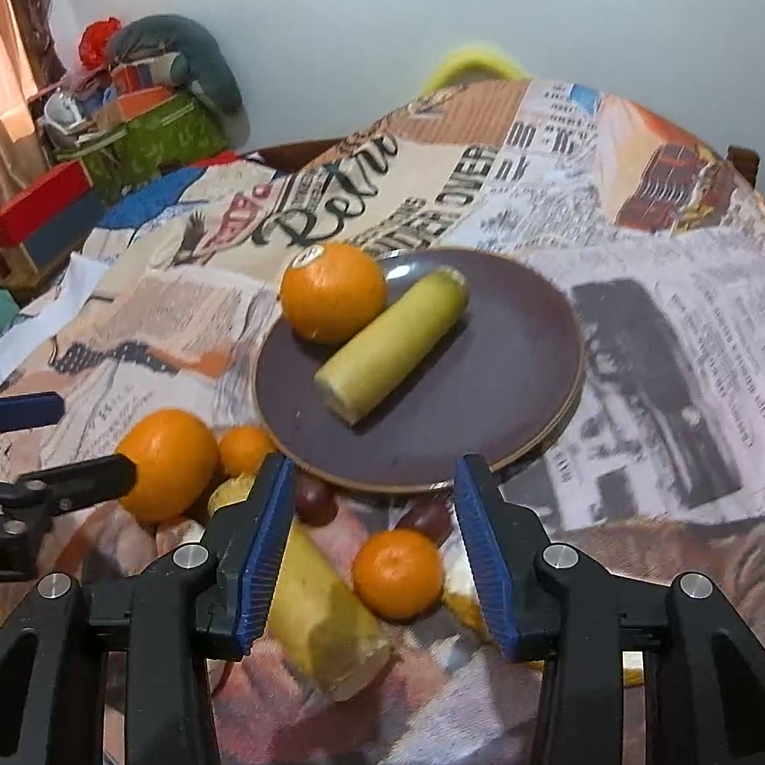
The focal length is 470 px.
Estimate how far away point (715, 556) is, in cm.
16.1
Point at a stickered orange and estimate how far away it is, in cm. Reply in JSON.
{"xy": [334, 302], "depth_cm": 27.4}
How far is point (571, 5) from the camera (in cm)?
100.0
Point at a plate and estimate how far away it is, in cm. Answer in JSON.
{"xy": [506, 376], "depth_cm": 25.2}
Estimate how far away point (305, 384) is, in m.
0.285
